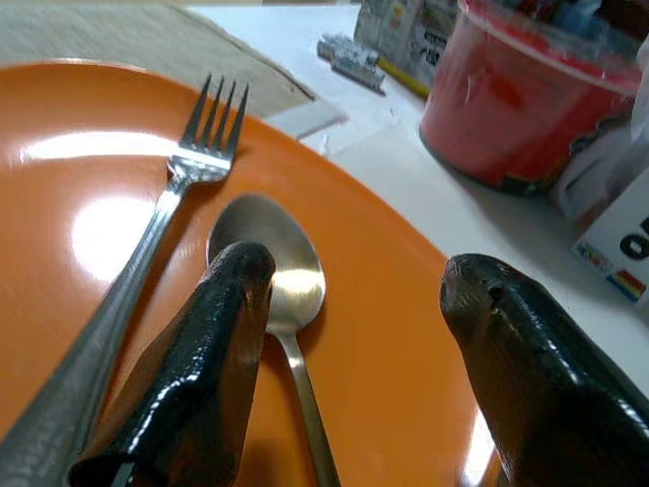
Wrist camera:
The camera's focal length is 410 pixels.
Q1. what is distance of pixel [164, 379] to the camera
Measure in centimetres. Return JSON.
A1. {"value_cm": 5.7}

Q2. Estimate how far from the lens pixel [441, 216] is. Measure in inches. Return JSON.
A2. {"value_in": 8.9}

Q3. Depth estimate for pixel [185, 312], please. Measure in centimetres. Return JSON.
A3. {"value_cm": 7.0}

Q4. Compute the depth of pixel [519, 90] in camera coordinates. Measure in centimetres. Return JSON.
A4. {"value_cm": 22.1}

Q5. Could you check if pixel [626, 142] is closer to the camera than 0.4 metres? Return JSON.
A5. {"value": true}

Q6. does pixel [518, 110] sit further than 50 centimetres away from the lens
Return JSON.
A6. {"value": false}

